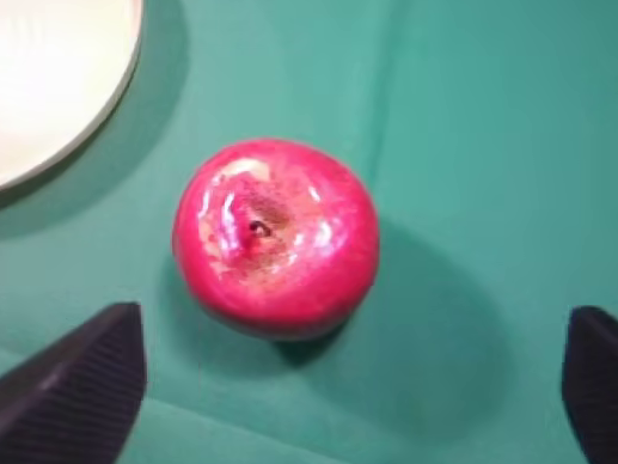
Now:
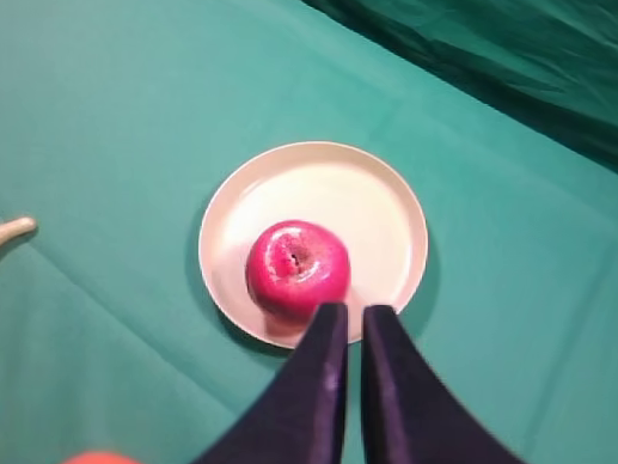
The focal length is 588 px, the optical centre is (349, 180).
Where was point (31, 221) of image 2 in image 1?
out of view
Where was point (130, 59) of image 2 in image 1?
out of view
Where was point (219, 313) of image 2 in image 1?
out of view
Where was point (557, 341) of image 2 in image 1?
[376, 56]
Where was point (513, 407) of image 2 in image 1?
hidden
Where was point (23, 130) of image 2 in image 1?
out of view
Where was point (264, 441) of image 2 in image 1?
on the gripper
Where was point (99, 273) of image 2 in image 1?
out of view
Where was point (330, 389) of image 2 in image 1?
on the gripper
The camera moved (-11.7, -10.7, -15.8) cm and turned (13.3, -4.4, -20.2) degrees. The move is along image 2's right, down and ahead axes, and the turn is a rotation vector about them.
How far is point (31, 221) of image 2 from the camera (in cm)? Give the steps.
Match in image 1: out of view, so can't triangulate
Depth ~ 50.0 cm
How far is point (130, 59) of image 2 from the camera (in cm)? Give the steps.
Match in image 1: out of view, so can't triangulate
Depth ~ 60.5 cm
